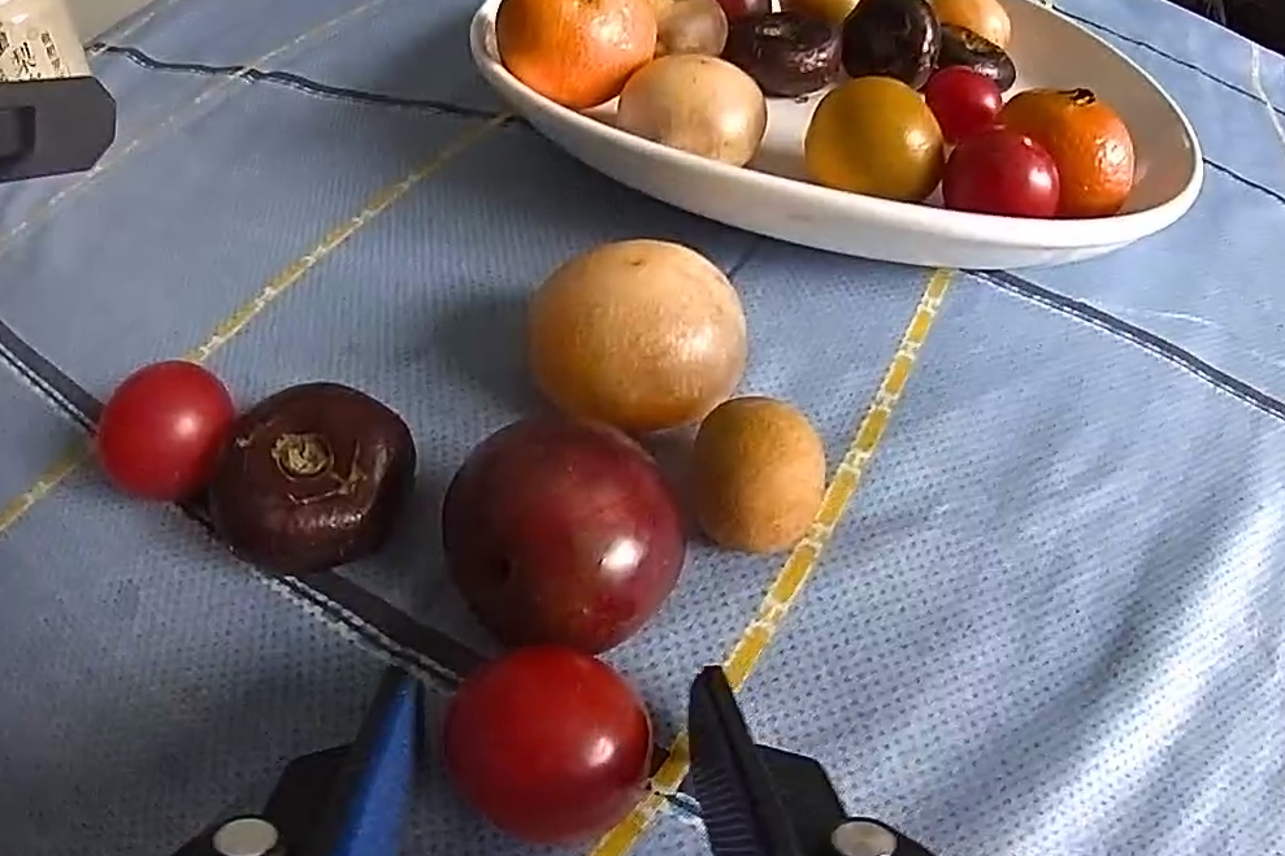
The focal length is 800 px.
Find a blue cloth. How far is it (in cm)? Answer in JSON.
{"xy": [1199, 583], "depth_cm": 13.4}
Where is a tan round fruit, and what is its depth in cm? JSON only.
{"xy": [636, 337], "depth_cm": 15.1}
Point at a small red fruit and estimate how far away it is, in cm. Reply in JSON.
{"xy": [166, 425], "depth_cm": 15.0}
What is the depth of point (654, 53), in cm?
22.9
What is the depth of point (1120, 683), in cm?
12.4
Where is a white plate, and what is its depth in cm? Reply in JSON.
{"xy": [773, 201], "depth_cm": 16.7}
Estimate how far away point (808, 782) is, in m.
0.088
